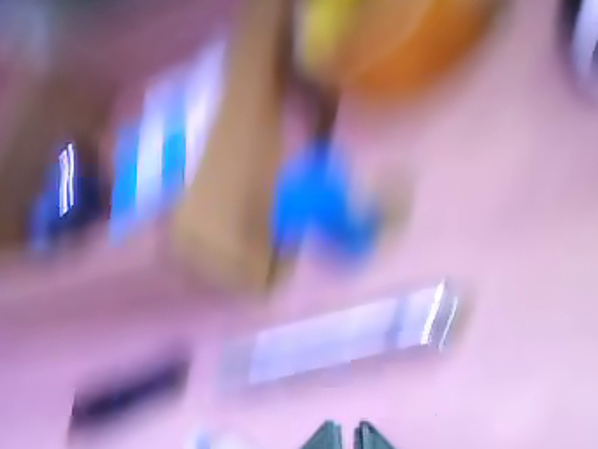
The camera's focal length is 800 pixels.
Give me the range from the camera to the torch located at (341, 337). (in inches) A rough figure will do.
Estimated at 14 inches.
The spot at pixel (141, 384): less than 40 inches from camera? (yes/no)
yes
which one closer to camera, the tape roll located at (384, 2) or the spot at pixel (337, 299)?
The spot at pixel (337, 299), it seems.
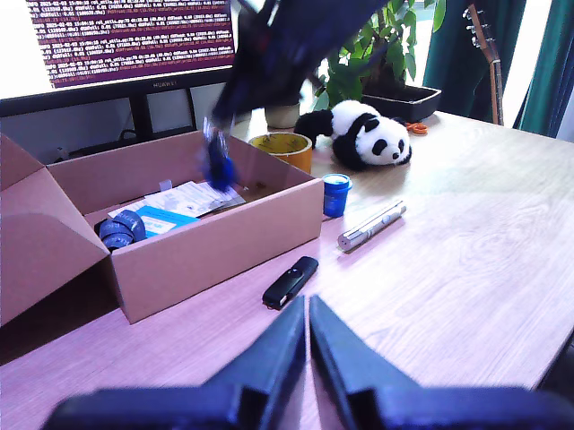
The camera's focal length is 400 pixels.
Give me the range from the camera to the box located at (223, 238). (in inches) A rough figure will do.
Estimated at 13 inches.
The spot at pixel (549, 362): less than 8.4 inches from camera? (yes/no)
no
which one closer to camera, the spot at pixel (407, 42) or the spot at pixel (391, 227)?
The spot at pixel (391, 227), it seems.
